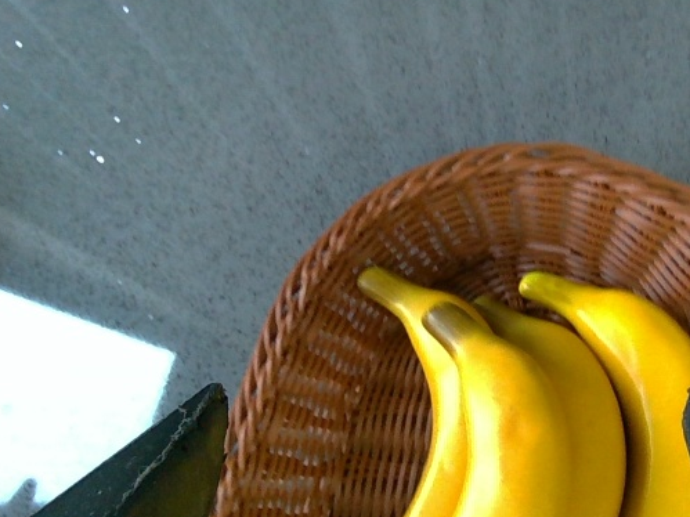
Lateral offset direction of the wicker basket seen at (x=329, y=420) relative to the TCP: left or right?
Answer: Left, no doubt.
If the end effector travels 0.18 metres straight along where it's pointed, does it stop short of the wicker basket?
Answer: no
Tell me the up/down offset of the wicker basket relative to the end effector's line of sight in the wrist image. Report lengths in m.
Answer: Around 0.135 metres down, I think.
